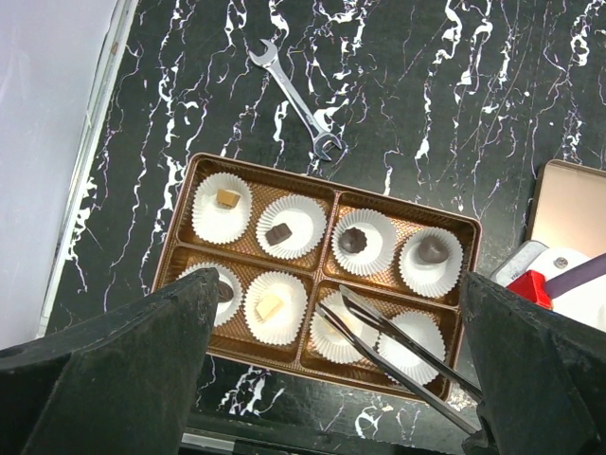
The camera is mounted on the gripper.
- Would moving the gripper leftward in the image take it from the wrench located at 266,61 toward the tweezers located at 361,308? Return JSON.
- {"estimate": "no"}
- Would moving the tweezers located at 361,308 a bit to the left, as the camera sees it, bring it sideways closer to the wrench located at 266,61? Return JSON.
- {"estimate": "yes"}
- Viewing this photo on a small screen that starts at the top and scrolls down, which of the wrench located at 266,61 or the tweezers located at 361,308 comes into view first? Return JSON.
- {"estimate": "the wrench"}
